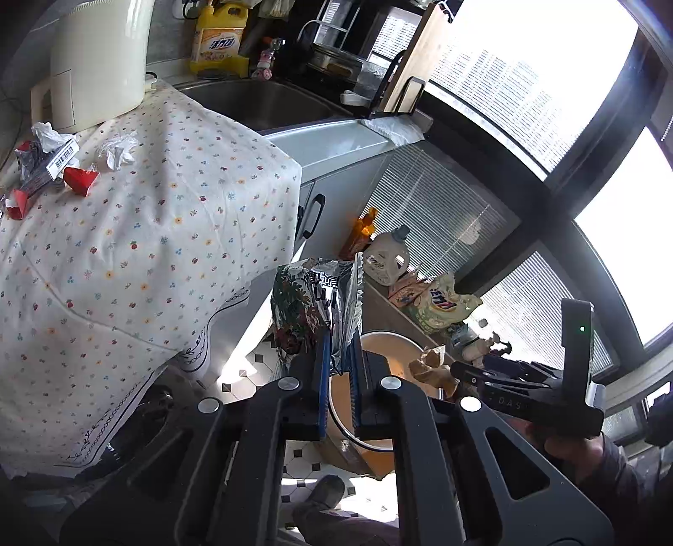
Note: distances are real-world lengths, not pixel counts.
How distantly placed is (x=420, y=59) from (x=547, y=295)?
0.809 meters

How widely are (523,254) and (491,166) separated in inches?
11.57

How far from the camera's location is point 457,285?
0.878 m

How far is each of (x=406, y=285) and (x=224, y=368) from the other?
72.3 cm

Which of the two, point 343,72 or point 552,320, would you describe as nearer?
point 343,72

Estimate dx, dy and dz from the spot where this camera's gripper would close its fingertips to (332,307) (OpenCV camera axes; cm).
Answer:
(-0.1, -1.8, -1.7)

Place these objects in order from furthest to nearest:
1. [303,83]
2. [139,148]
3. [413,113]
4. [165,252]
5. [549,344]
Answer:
[549,344] > [413,113] > [303,83] > [139,148] > [165,252]

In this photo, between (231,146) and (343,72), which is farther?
(343,72)

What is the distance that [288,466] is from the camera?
0.795m

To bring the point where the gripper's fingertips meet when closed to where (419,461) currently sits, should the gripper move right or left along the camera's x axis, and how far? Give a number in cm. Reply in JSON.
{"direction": "right", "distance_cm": 1.9}

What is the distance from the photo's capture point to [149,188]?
0.718ft

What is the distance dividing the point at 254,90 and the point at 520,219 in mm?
841

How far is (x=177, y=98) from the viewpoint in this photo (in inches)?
12.68

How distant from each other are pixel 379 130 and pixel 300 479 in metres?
1.202

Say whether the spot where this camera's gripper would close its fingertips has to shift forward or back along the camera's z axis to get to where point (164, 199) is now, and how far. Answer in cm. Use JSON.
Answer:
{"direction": "forward", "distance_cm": 8.5}

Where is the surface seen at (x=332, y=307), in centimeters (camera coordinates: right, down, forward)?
(-0.1, 1.7, 11.4)

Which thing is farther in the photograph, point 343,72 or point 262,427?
point 343,72

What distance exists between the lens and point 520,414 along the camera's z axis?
0.453ft

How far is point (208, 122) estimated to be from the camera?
1.009 ft

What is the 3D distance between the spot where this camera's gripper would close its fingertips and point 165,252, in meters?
0.194

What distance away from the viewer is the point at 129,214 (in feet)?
0.635

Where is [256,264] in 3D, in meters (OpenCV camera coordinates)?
(-0.121, -0.006, 0.381)

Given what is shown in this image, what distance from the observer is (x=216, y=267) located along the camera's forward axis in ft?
0.963

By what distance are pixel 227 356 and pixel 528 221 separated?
1018 mm

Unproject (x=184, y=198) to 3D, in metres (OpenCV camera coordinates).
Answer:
(-0.156, -0.072, 0.226)

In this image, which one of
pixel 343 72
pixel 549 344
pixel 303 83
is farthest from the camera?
pixel 549 344

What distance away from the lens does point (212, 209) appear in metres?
0.242
